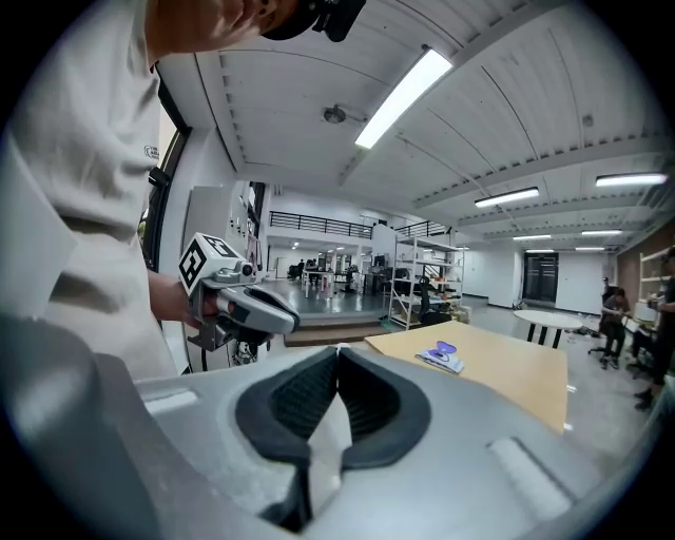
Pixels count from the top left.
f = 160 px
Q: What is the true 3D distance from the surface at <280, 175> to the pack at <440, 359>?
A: 10.8 ft
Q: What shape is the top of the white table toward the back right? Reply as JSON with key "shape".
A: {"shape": "round"}
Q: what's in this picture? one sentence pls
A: A wrist-style fisheye view over a gripper's dark jaws, showing a person holding another gripper device beside a wooden table in a large workspace.
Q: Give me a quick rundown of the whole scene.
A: It's a large, bright indoor workspace with a white ceiling, strip lights and a railed upper level at the back. A person in a light shirt stands at the left holding a gripper with a black and white marker cube, next to a light wood table with a small white and purple item on it. Shelving stands behind the table, and other people are over on the right.
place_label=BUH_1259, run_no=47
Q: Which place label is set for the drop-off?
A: BUH_1259
